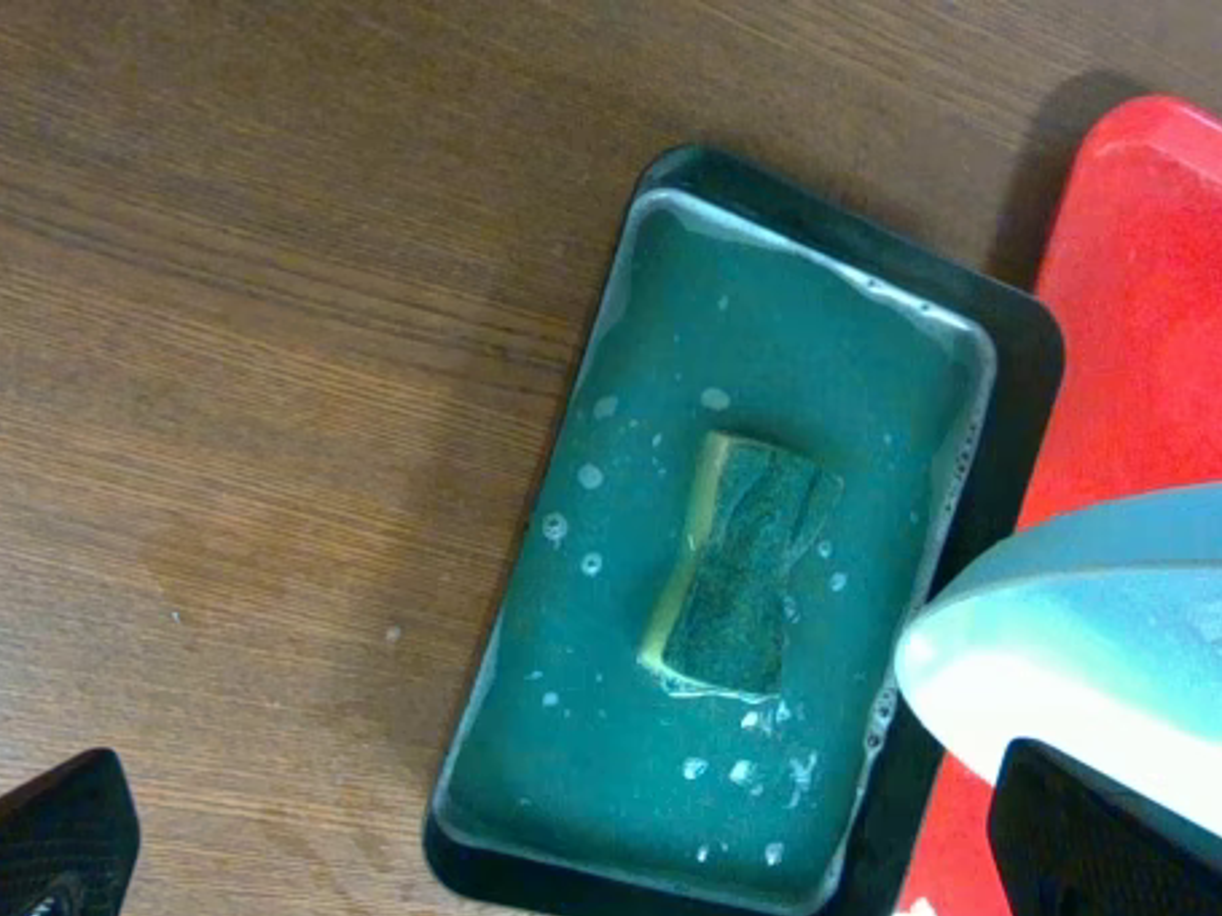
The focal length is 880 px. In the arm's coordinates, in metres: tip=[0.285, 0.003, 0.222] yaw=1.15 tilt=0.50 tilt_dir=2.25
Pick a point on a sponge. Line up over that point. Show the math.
Sponge: at (766, 495)
Where the gripper would land: (412, 567)
Error right in the picture: about 0.132 m
Error up in the picture: about 0.028 m
Picture right, in the arm's axes = (cos(yaw), sin(yaw)) = (cos(1.15), sin(1.15)) = (0.408, 0.913)
Picture up, in the arm's axes = (-sin(yaw), cos(yaw)) = (-0.913, 0.408)
Move = error right * picture right + error up * picture up = 0.132 * (0.408, 0.913) + 0.028 * (-0.913, 0.408) = (0.028, 0.132) m
Target = tip + move = (0.285, 0.003) + (0.028, 0.132) = (0.313, 0.135) m
Length of the move = sqrt(0.028^2 + 0.132^2) = 0.135 m
Lined up already (within 0.02 m)? 0.135 >= 0.02, so no
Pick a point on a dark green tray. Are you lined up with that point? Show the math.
Dark green tray: at (874, 842)
Where the gripper would land: (412, 567)
Error right in the picture: about 0.185 m
Error up in the picture: about -0.113 m
Picture right, in the arm's axes = (cos(yaw), sin(yaw)) = (cos(1.15), sin(1.15)) = (0.408, 0.913)
Picture up, in the arm's axes = (-sin(yaw), cos(yaw)) = (-0.913, 0.408)
Move = error right * picture right + error up * picture up = 0.185 * (0.408, 0.913) + (-0.113) * (-0.913, 0.408) = (0.179, 0.123) m
Target = tip + move = (0.285, 0.003) + (0.179, 0.123) = (0.464, 0.126) m
Length of the move = sqrt(0.179^2 + 0.123^2) = 0.217 m
Lined up (within 0.02 m)? 0.217 >= 0.02, so no
